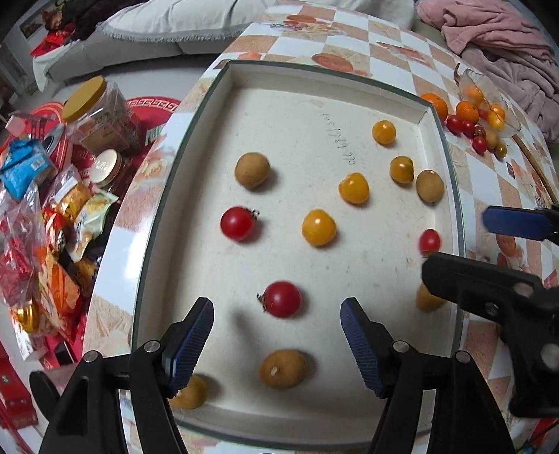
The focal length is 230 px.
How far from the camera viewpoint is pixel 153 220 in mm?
123

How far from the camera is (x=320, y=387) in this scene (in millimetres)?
125

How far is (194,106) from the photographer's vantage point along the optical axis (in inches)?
7.87

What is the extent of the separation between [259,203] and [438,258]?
4.74 inches

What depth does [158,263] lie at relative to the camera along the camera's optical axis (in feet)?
0.425

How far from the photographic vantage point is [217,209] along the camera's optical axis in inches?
6.32

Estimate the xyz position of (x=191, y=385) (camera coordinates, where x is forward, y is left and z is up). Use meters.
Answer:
(0.108, 0.055, -0.097)

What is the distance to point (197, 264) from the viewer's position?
14.8cm

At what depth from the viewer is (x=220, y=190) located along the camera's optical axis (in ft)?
0.542

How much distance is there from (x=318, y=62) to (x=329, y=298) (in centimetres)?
26.7

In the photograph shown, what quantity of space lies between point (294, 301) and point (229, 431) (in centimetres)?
9.5

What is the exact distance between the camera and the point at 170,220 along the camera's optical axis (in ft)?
0.458

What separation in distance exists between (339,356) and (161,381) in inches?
4.54

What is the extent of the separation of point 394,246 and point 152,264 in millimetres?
168

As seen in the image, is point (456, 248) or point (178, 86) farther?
point (178, 86)

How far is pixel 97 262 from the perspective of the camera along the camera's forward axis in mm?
262

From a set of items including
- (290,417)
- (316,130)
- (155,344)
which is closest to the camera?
(155,344)

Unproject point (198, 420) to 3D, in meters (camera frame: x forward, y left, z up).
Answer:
(0.097, 0.051, -0.120)

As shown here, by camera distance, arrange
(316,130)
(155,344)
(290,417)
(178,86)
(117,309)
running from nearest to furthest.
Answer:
(155,344)
(290,417)
(117,309)
(316,130)
(178,86)

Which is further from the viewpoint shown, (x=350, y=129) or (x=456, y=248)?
(x=350, y=129)

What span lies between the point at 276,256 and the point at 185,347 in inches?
3.51

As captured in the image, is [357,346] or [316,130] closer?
[357,346]

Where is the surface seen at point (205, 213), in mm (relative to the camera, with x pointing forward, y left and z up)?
(159, 54, 10)
